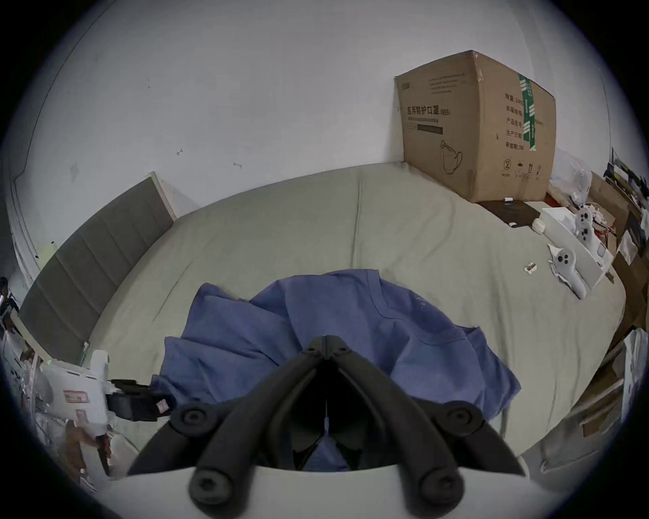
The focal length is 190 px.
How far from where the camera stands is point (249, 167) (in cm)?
93.8

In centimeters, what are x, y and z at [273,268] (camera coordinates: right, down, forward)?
(-11.0, 1.8, 40.7)

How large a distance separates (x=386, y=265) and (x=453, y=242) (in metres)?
0.175

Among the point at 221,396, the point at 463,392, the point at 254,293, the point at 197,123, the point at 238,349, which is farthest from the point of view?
the point at 197,123

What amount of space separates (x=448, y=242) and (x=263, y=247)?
446 mm

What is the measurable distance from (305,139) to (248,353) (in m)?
0.986

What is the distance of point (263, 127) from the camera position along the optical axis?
80.7cm

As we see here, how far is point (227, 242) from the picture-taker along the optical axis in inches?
21.56

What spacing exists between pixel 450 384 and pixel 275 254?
417 millimetres

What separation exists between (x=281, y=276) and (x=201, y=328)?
194 millimetres

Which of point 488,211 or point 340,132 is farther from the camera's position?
point 340,132

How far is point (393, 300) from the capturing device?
276 mm

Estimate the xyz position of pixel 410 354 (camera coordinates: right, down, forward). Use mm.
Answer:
(108, 119, 206)

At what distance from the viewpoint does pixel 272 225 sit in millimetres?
568

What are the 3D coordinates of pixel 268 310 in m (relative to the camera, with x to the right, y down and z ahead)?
(-0.094, 0.085, 0.305)

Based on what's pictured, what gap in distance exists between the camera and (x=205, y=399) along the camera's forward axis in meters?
0.198

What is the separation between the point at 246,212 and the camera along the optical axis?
721 millimetres

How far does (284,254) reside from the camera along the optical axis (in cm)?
43.8

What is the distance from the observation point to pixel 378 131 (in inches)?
33.79

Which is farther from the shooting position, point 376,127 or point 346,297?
point 376,127

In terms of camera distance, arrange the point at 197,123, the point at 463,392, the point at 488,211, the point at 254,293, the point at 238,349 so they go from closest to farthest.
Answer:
1. the point at 463,392
2. the point at 238,349
3. the point at 254,293
4. the point at 488,211
5. the point at 197,123

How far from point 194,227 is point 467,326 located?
1005 mm

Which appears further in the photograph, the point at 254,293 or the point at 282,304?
the point at 254,293
